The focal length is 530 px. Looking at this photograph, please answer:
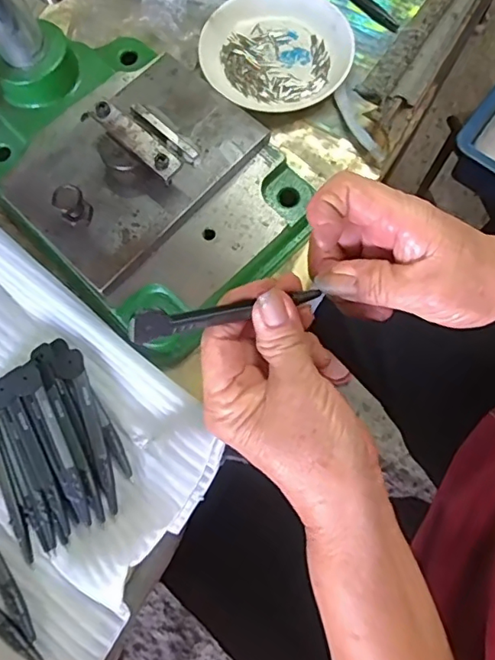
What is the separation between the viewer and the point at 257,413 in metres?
0.251

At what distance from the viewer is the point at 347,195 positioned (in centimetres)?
24.9

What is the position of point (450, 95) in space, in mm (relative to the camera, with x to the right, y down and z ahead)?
(394, -456, 981)

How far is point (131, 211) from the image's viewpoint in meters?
0.324

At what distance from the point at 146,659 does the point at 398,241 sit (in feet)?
2.509

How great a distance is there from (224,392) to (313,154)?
0.216 metres

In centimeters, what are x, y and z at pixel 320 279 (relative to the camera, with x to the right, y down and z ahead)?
(3.7, -2.7, 27.3)

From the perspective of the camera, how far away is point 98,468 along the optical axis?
13.01 inches

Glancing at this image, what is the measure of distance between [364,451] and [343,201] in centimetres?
11.5

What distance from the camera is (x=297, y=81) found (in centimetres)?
39.6

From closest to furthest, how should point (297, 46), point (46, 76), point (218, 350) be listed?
point (218, 350) < point (46, 76) < point (297, 46)

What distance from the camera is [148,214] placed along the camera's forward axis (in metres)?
0.324

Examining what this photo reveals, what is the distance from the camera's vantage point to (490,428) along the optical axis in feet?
1.238

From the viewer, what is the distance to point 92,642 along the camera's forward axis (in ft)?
1.040

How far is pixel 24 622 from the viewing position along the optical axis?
0.320 metres

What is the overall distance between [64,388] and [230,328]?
138 mm

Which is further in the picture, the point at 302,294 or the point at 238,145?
the point at 238,145

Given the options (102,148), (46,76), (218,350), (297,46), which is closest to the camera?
(218,350)

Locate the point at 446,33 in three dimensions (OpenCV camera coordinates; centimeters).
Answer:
(16.6, -24.6, 41.2)

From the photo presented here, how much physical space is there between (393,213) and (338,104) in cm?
18.2

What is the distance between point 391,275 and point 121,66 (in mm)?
264

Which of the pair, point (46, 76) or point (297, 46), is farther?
point (297, 46)
